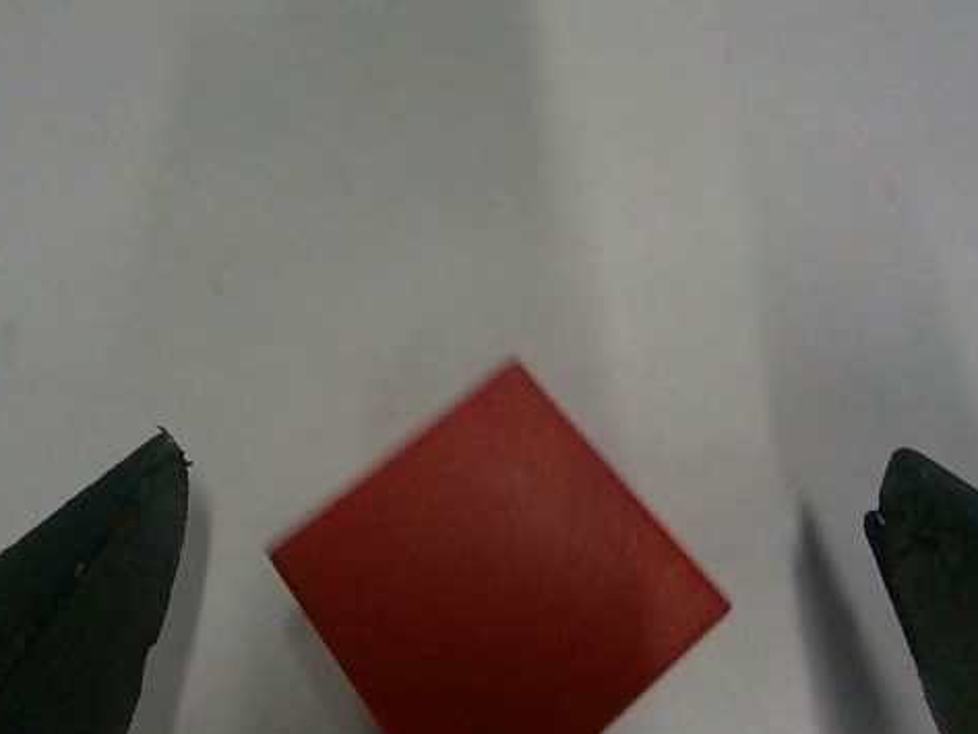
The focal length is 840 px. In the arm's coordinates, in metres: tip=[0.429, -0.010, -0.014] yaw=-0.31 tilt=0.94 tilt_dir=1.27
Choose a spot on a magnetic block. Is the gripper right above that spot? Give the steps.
Magnetic block: at (501, 584)
Going straight down, the gripper lands at: (532, 472)
Offset right in the picture ≈ -0.004 m
Offset up in the picture ≈ -0.013 m
Picture right, in the arm's axes = (cos(yaw), sin(yaw)) = (cos(-0.31), sin(-0.31)) = (0.952, -0.305)
Picture up, in the arm's axes = (-sin(yaw), cos(yaw)) = (0.305, 0.952)
Move = offset right × picture right + offset up × picture up = -0.004 × (0.952, -0.305) + (-0.013) × (0.305, 0.952) = (-0.008, -0.011) m
Goal = tip + move = (0.429, -0.010) + (-0.008, -0.011) = (0.421, -0.021) m
Distance to move = √((-0.008)² + (-0.011)²) = 0.014 m
Lined up (within 0.02 m)? 0.014 < 0.02, so yes
